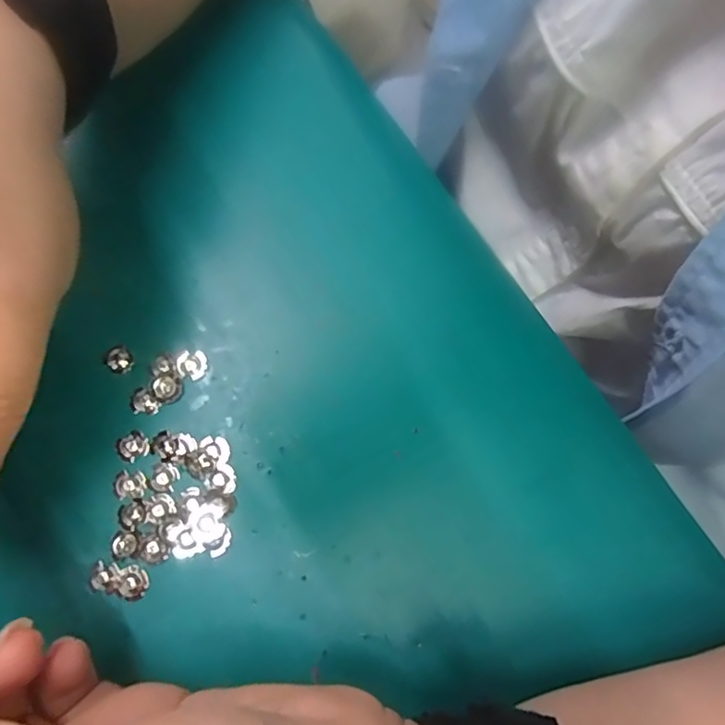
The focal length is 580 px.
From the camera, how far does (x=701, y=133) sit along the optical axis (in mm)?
178

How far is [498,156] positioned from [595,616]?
0.203 meters

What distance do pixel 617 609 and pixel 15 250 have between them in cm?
20.4

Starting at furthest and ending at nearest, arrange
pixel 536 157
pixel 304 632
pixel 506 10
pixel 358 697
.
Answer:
pixel 536 157 → pixel 506 10 → pixel 304 632 → pixel 358 697

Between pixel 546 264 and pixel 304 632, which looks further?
pixel 546 264

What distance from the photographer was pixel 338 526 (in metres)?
0.193

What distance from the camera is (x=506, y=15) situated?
205 millimetres

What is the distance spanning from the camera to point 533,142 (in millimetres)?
242

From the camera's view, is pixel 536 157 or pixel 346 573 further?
pixel 536 157

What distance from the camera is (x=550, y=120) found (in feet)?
0.726

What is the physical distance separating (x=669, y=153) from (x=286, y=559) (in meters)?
0.181

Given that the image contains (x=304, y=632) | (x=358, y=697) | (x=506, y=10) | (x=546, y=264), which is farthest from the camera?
(x=546, y=264)

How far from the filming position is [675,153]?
0.605 feet

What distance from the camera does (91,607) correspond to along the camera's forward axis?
0.182 meters

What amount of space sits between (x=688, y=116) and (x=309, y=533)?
18.0cm

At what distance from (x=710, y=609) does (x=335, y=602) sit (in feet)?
0.403

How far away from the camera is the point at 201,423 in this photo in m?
0.197

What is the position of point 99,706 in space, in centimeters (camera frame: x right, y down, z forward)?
(-6.9, 9.0, 15.0)

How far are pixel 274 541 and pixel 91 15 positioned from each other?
0.162 meters

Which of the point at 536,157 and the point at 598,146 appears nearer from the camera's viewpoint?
the point at 598,146

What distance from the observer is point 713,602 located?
190mm

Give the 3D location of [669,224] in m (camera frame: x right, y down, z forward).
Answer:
(0.104, -0.047, 0.196)

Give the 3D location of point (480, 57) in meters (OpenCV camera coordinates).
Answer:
(0.046, -0.118, 0.223)
